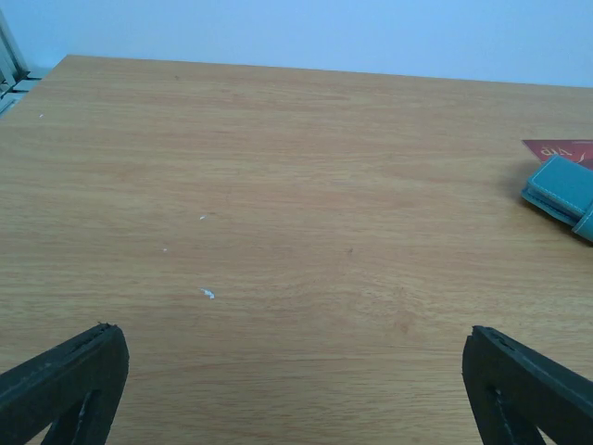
**Question:** Were the photo reflected across its vertical midline, where would the red VIP card located at (575, 150) end up, left or right?
**Answer:** left

**Question:** Would the NumPy slice img[:, img.shape[1] // 2:] include the part of the card holder located at (561, 185)?
**Answer:** yes

**Question:** To get the red VIP card located at (575, 150) out of the picture by the shortest sideways route, do I slide it left or right?
**Answer:** right

